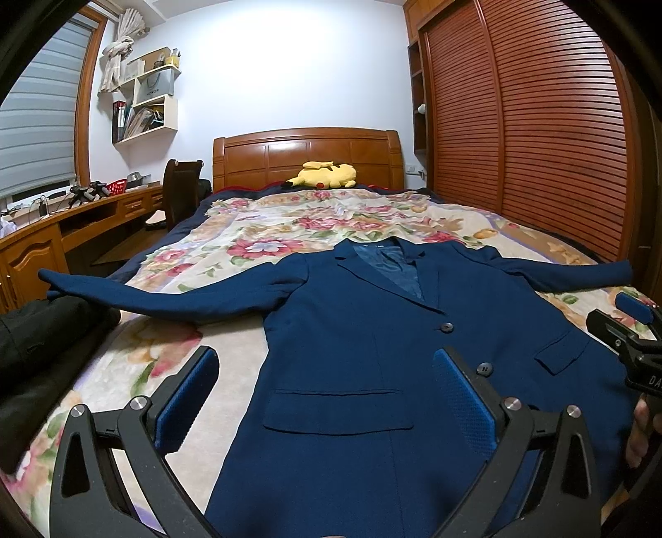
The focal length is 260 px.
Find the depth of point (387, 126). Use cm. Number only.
170.2
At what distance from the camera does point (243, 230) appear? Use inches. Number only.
32.0
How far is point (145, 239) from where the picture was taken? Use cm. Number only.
111.9
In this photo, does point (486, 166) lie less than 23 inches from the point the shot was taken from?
no
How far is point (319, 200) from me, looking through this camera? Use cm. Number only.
140.4
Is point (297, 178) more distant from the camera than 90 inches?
no
